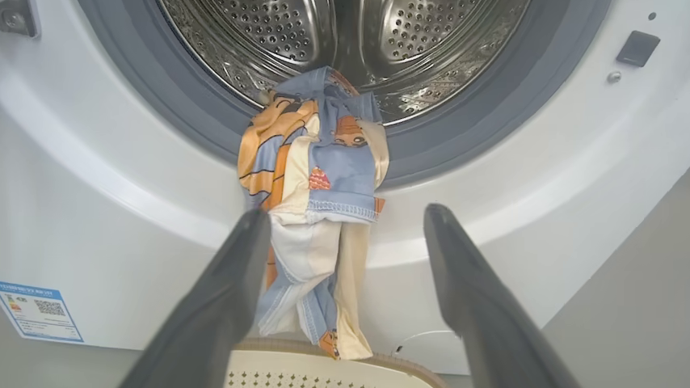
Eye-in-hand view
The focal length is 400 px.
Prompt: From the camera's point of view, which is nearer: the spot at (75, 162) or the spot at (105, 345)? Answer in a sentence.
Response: The spot at (75, 162) is closest.

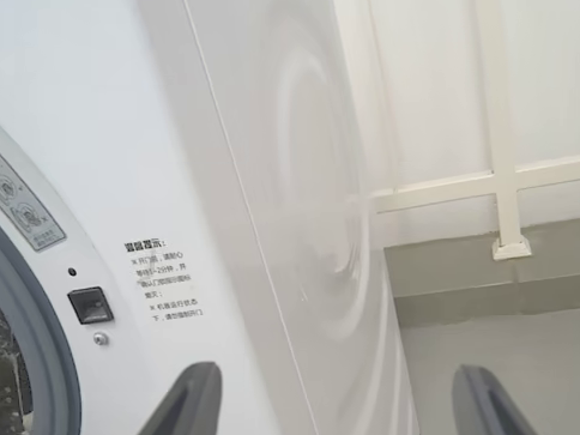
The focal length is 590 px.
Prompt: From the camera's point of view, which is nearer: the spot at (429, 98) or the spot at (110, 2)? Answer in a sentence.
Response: The spot at (110, 2) is closest.

